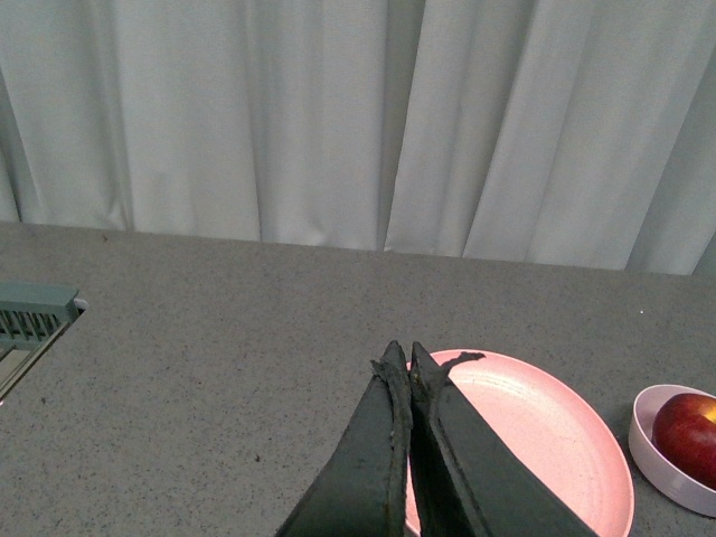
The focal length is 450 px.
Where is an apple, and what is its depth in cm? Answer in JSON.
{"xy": [685, 424], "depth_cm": 38.3}
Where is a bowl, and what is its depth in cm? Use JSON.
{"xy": [691, 495], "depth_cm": 37.1}
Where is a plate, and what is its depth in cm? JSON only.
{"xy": [555, 433], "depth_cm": 43.2}
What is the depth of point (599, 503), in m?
0.371
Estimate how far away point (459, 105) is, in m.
0.601
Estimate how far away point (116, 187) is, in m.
0.717
